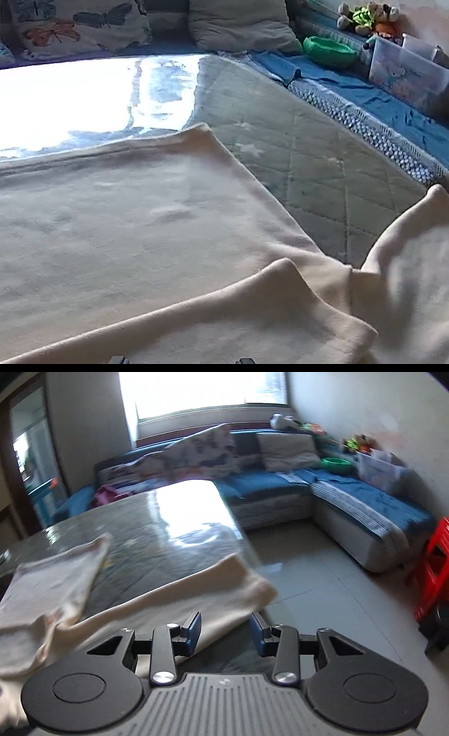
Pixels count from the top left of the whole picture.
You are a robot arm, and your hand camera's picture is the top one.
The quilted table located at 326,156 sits 0.45m from the camera.
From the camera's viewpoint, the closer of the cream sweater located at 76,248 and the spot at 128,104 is the cream sweater located at 76,248.
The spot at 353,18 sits 2.21m from the camera.
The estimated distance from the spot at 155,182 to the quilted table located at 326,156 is 0.21m.
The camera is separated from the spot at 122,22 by 1.80m.
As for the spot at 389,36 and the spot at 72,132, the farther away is the spot at 389,36.
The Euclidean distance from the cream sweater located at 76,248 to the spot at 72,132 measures 0.17m.
